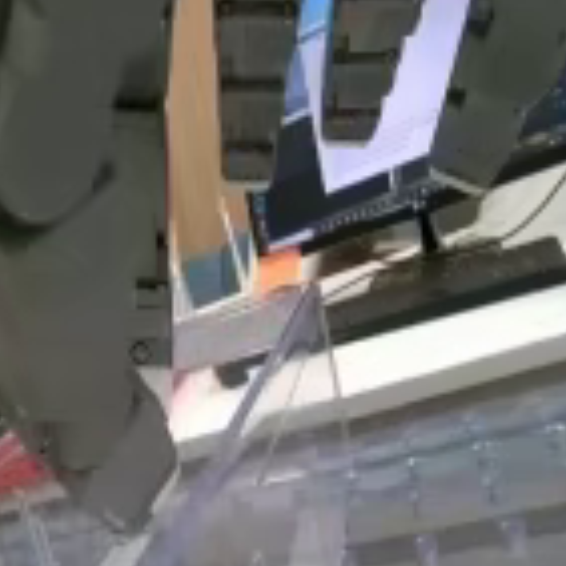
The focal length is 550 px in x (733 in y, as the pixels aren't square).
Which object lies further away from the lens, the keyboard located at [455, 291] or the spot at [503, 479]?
I think the keyboard located at [455, 291].

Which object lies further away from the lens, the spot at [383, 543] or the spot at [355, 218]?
I think the spot at [355, 218].

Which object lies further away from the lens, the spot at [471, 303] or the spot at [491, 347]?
I think the spot at [471, 303].

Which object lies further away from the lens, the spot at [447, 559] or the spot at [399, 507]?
I think the spot at [399, 507].

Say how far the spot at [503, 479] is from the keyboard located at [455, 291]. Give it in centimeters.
I get 52.0 cm.

